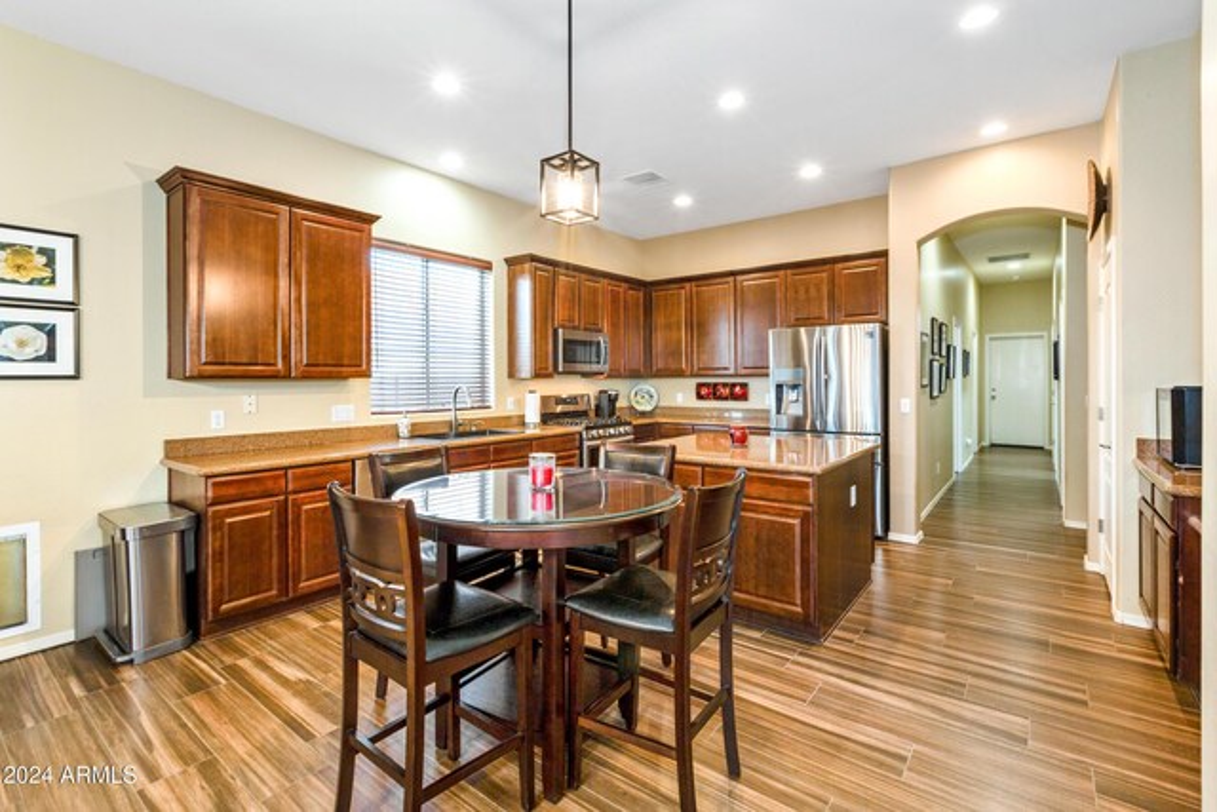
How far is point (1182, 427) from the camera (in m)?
2.498
